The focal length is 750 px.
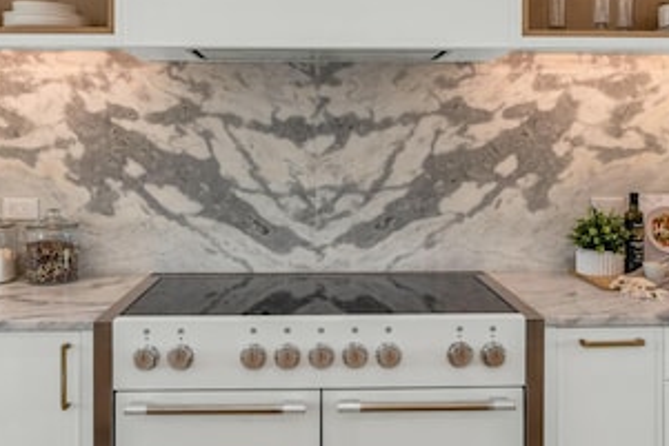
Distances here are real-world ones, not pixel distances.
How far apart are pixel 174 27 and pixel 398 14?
0.59m

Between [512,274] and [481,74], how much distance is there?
651mm

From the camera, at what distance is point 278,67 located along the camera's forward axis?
2.37 meters

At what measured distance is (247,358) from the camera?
1.85 metres

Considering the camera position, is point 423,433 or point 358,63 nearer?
point 423,433

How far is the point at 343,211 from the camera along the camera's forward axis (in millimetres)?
2414

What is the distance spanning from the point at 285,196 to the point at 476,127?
657mm

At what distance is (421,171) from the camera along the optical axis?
2.42 meters

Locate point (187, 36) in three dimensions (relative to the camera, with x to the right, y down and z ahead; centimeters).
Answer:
(-39, -49, 191)

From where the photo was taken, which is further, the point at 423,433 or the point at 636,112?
the point at 636,112

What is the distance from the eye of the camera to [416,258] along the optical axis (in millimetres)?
2437

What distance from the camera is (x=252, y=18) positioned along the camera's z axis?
1915 millimetres

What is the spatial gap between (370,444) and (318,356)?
0.25 meters

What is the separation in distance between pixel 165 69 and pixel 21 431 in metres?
1.12

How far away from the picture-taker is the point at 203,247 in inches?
94.8

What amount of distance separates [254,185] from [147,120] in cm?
40

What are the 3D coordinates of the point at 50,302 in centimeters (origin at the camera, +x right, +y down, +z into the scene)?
(-75, 21, 200)

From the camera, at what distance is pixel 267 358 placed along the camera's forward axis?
1.86 m

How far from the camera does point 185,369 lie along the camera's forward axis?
6.07ft

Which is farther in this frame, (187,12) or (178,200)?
(178,200)

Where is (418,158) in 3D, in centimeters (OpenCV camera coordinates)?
(27, -21, 241)
